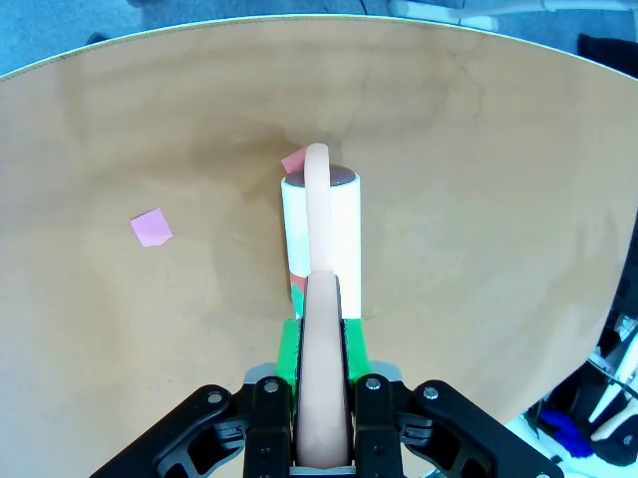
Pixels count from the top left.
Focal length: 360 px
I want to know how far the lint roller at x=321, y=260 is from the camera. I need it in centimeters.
approx. 16.9 centimetres
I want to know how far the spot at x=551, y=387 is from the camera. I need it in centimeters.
approx. 57.7 centimetres
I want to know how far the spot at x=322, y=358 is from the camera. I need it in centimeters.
approx. 12.2 centimetres
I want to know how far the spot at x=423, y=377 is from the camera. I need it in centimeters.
approx. 35.7 centimetres
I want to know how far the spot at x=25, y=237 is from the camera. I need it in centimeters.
approx. 16.7 centimetres
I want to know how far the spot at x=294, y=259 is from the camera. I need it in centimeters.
approx. 20.9 centimetres
